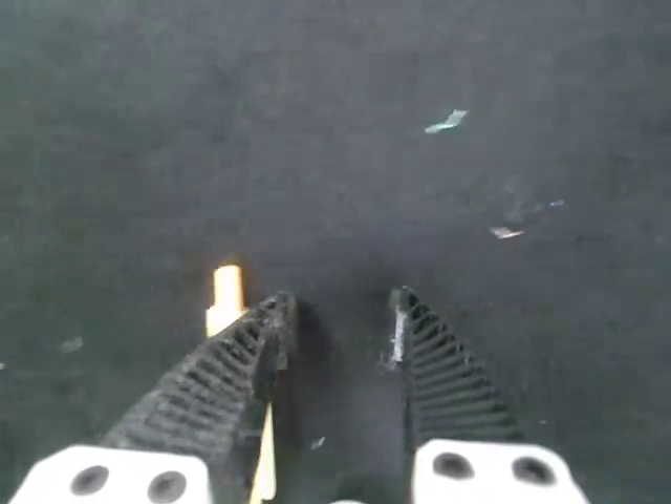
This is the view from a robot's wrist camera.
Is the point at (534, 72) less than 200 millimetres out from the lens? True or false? True
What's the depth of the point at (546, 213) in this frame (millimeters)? 123 millimetres
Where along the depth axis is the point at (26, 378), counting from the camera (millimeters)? 128 millimetres
